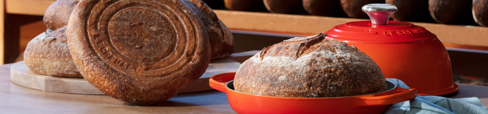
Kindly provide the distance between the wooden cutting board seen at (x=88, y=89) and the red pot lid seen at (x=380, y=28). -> About 0.47 metres.
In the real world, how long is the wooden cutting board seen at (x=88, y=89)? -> About 0.40 metres.
